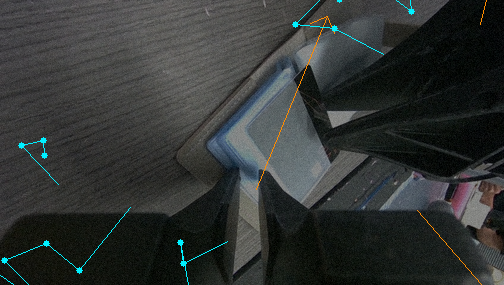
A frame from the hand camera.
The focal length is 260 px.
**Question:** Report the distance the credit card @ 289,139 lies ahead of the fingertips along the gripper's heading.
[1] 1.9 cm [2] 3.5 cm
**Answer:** 1

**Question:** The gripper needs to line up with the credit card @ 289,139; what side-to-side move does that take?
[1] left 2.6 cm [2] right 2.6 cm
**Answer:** 2

